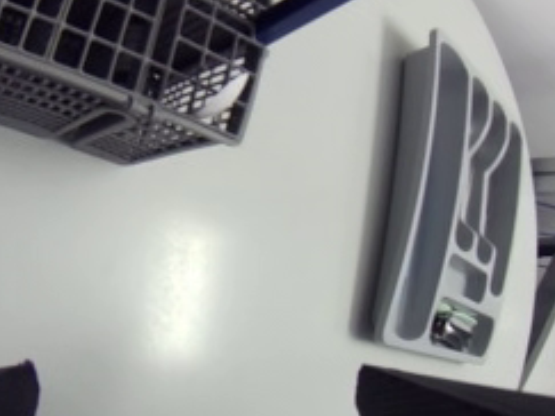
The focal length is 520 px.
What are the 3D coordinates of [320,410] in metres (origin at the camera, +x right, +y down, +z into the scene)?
(0.047, 0.195, 0.478)

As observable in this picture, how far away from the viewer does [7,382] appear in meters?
0.082

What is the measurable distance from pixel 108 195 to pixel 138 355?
11.6 centimetres

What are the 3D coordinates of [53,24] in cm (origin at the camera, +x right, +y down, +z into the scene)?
(-9.4, -8.2, 19.9)

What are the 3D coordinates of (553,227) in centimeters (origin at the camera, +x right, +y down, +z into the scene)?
(86.9, 4.5, 145.7)

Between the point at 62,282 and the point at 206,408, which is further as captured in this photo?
the point at 206,408

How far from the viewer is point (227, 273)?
40.6 centimetres

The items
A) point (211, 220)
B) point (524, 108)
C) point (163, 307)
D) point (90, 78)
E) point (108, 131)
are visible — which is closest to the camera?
point (90, 78)

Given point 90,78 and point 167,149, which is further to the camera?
point 167,149

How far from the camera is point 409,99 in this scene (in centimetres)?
57.5

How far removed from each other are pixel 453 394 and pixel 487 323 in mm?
681

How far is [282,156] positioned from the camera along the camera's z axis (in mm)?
454

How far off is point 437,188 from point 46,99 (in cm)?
47.1

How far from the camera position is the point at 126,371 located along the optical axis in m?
0.339

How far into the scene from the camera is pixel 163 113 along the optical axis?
235 mm

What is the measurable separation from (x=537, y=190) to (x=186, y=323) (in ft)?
2.751

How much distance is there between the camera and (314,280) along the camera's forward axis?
0.474m

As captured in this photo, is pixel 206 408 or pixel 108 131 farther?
pixel 206 408

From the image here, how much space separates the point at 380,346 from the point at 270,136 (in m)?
0.262

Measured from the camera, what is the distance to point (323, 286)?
483mm

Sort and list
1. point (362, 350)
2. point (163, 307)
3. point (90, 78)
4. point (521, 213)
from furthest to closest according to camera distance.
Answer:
point (521, 213), point (362, 350), point (163, 307), point (90, 78)

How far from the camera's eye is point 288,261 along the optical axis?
0.453 m

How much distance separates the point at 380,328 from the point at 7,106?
0.392 m
